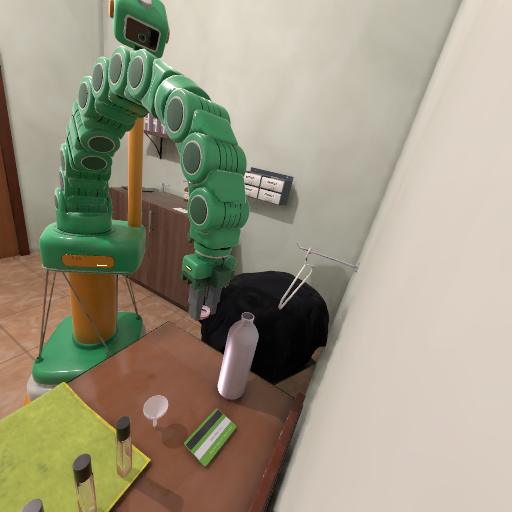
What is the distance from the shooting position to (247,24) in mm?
1557

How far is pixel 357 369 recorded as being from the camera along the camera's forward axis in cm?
12.7

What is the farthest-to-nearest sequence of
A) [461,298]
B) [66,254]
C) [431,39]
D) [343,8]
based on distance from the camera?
[343,8]
[431,39]
[66,254]
[461,298]

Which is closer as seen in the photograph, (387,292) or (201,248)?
(387,292)

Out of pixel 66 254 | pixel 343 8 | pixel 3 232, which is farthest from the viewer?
pixel 3 232

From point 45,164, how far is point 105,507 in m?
2.730

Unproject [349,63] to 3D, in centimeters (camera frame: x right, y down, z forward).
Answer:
(54.3, -111.9, 135.3)

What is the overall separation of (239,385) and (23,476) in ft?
1.109

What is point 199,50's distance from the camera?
1.755m

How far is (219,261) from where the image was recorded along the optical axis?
16.59 inches

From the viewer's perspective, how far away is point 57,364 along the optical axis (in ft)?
3.161

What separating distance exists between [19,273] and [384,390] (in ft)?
8.922

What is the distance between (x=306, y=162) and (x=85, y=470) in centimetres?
168.2

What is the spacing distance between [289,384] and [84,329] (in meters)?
1.169

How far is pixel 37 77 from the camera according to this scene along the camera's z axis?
1.877 metres

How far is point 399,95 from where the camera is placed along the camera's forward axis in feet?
4.212

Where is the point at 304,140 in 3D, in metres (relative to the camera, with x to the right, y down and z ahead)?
(0.326, -0.776, 1.564)

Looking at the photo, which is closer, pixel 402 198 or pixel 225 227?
pixel 402 198

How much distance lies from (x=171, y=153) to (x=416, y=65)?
183.7 cm

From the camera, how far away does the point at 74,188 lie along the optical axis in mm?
757

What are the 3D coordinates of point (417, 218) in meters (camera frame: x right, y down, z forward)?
(0.088, -0.020, 0.126)

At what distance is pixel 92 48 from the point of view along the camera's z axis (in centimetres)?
211.4

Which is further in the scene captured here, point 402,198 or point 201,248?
point 201,248
